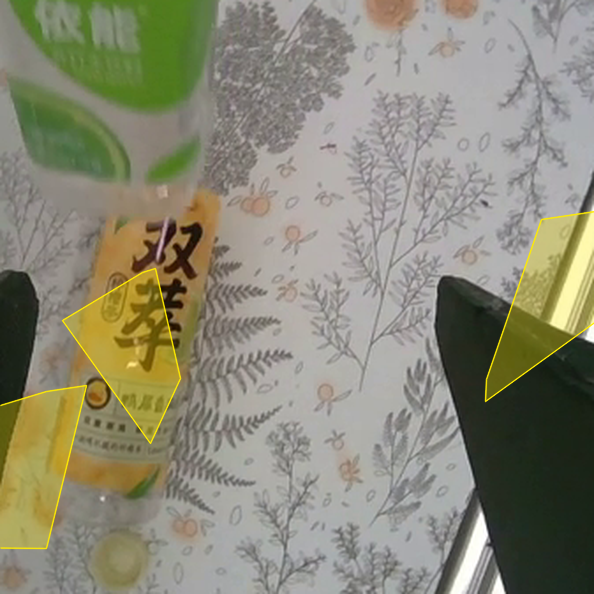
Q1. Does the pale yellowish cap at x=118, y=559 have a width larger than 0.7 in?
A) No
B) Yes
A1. B

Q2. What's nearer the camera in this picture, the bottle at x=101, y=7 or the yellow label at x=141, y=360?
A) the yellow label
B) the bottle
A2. B

